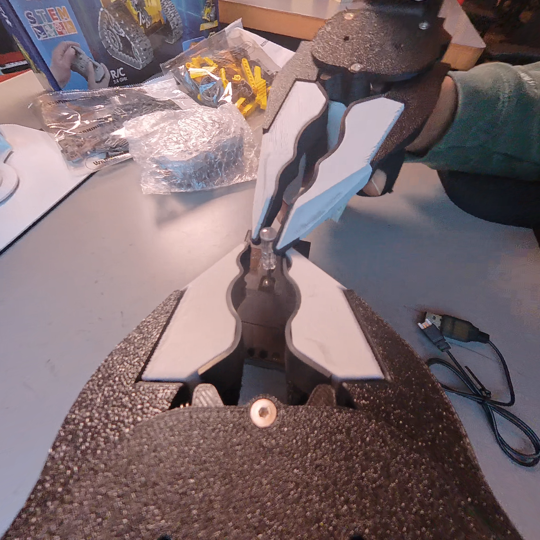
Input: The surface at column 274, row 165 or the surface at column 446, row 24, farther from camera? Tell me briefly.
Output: The surface at column 446, row 24, by depth.
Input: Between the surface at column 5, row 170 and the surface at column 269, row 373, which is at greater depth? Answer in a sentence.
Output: I'd go with the surface at column 5, row 170.
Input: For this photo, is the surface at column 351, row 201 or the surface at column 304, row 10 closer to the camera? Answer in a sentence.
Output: The surface at column 351, row 201 is nearer.
